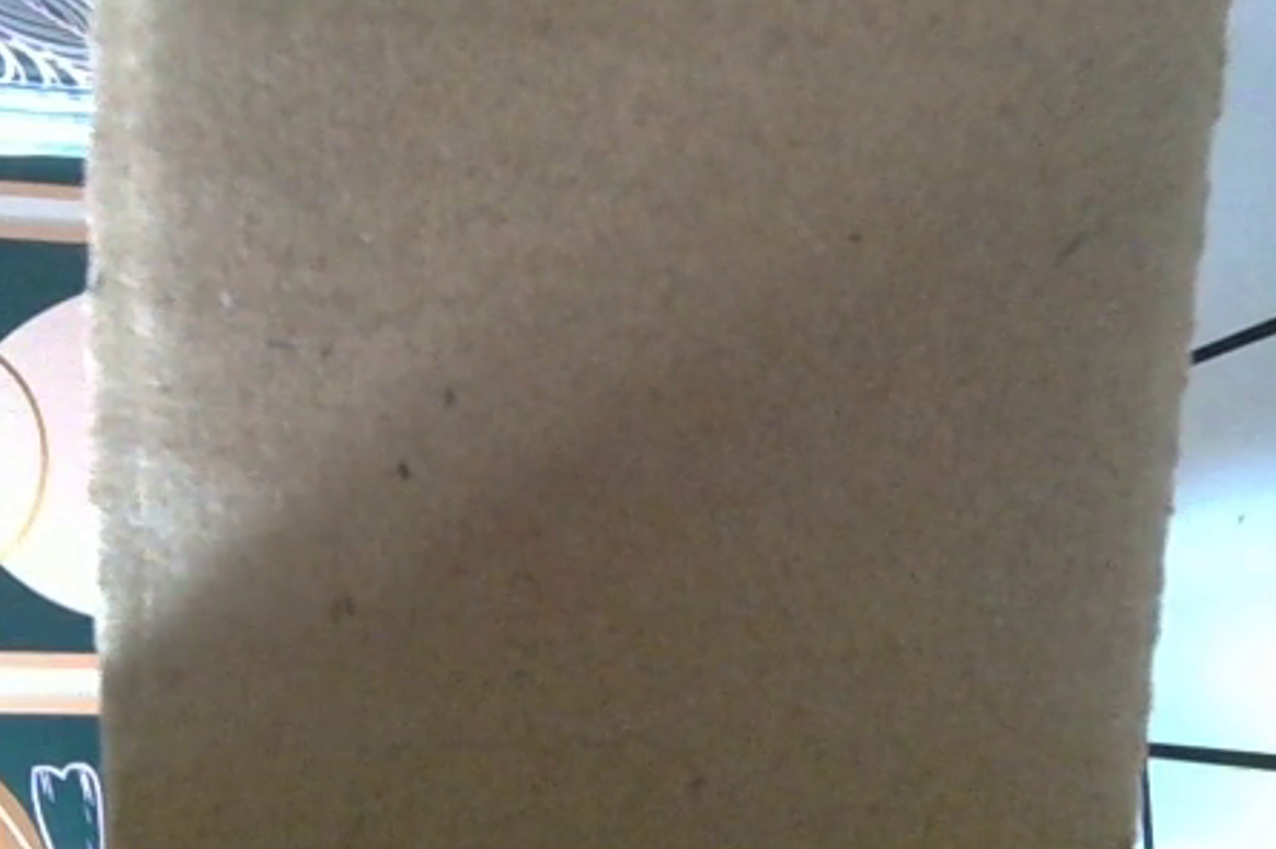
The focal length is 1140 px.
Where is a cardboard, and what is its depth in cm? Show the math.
Location: (652, 182)
Opposite edges: (101, 456), (1171, 456)
Span in pixels = 1171 - 101 = 1070 px
Real span ≈ 5.5 cm
Distance = focal length × real span / span in pixels = 1140 × 5.5 / 1070 = 5.9 cm
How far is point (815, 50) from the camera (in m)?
0.055
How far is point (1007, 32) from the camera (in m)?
0.055
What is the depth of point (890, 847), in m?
0.061
